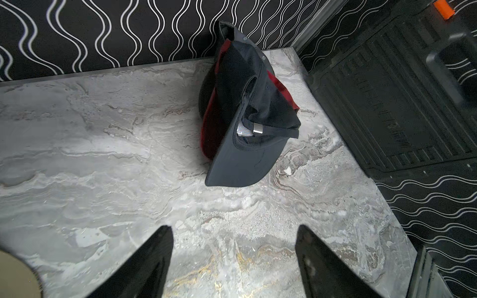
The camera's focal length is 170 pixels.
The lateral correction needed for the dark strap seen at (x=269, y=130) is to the right.
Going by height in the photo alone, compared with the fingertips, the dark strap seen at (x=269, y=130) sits higher.
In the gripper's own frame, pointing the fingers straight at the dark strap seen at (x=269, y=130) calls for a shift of 2.5 in to the right and 1.3 in down.
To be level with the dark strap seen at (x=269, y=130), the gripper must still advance 8.5 in.
